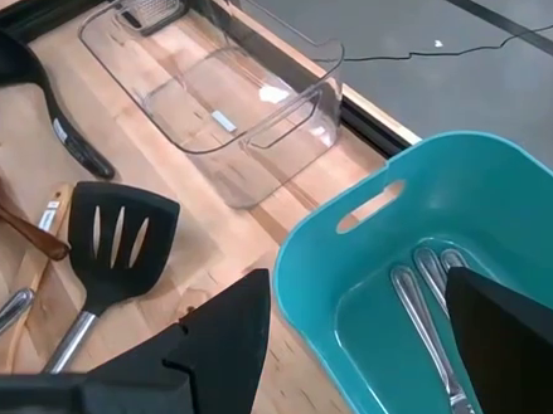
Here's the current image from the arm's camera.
What depth would a depth sensor at the camera report for pixel (547, 180)?
A. 78 centimeters B. 43 centimeters C. 13 centimeters D. 24 centimeters
Answer: D.
What depth would a depth sensor at the camera report for pixel (178, 19)?
A. 61 centimeters B. 35 centimeters
Answer: A.
What depth would a depth sensor at the camera report for pixel (517, 390)?
A. 4 centimeters B. 7 centimeters
Answer: B.
